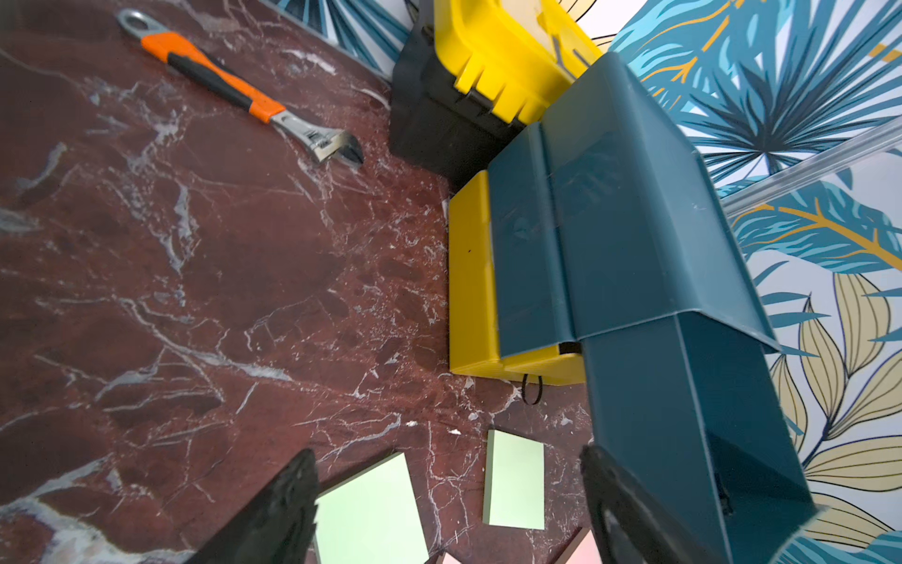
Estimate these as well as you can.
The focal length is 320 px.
**What is the separation between the fingertips and the green sticky note @ (515, 466)? I need it in m. Leave out the unit.**
0.282

